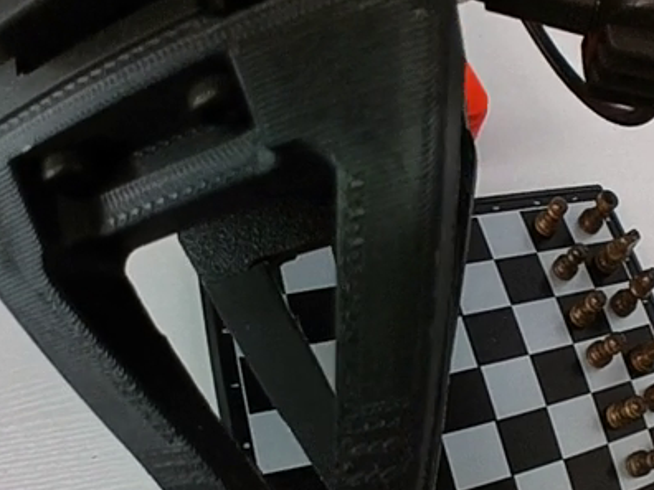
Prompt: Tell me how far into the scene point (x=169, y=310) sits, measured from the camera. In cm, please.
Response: Approx. 31.8 cm.

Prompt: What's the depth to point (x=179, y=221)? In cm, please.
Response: Approx. 6.6 cm.

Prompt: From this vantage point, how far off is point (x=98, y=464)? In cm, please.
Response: Approx. 27.1 cm.

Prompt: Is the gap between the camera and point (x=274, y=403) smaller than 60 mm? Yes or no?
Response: No.

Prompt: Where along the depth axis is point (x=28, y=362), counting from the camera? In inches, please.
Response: Approx. 11.6 in.

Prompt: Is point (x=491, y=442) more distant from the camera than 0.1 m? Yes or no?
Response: Yes.

